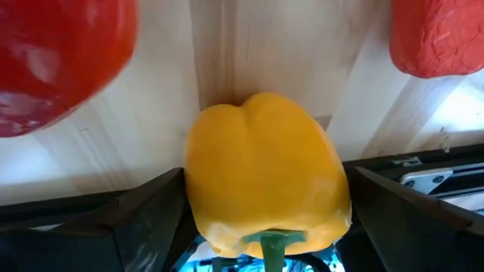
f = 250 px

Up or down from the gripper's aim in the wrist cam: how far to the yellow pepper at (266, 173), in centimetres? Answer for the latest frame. 1.6 centimeters up
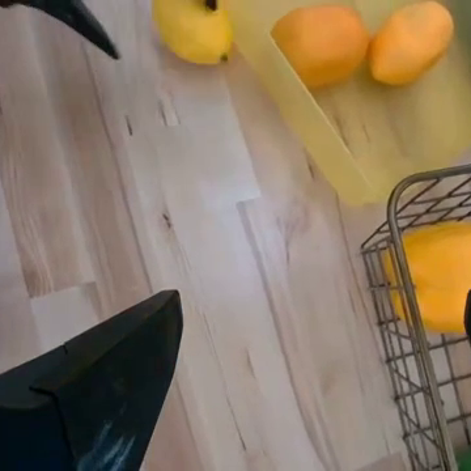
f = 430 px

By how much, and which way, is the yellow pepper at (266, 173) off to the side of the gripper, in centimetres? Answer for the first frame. 0.4 centimeters left
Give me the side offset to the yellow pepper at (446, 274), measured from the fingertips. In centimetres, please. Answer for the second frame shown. 9.2 centimeters right
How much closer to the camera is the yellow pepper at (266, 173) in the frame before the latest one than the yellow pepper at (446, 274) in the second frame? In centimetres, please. 19.1 centimeters
